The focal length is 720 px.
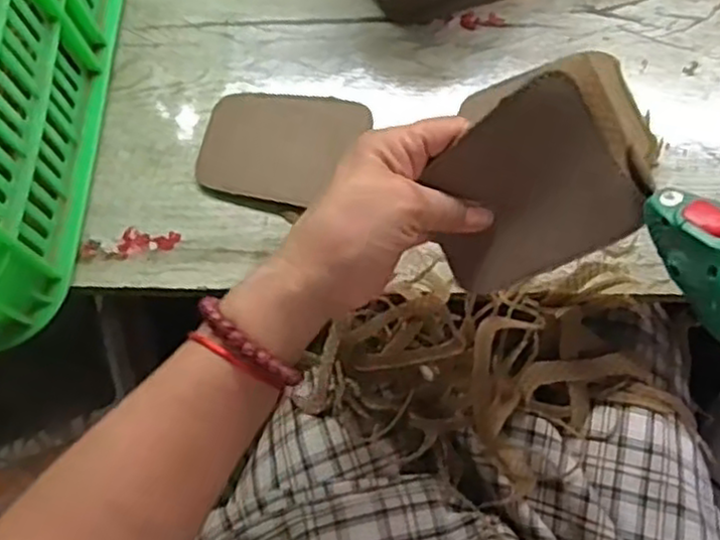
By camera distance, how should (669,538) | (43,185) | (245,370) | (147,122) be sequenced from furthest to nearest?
(147,122), (43,185), (669,538), (245,370)

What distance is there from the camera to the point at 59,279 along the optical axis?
1.597 feet

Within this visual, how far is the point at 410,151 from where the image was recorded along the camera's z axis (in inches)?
14.08

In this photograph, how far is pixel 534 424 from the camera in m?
0.470

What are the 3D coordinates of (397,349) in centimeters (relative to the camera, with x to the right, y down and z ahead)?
(2.4, 4.9, 44.5)

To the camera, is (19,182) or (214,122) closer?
(19,182)

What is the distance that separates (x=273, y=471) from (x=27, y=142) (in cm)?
25.1

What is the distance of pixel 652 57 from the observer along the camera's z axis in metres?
0.511

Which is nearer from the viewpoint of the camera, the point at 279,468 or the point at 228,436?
the point at 228,436

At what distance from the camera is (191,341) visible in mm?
347

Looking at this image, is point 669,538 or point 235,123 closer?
point 669,538

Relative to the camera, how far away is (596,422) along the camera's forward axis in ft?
1.558

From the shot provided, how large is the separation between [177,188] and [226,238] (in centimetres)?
5.1

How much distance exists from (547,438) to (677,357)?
0.137 m

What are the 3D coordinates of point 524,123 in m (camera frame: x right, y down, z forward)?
(0.080, -0.071, 0.346)

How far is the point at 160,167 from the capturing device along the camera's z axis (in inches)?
20.74

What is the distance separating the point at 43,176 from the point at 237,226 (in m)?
0.123

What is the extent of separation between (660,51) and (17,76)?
1.402ft

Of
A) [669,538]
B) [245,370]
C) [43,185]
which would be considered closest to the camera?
[245,370]

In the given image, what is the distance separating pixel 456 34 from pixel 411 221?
250mm

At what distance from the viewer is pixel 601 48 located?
52.1 cm

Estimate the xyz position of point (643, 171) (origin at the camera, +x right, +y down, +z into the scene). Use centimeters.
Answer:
(13.1, -4.5, 32.0)

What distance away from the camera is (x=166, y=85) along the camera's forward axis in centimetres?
55.5
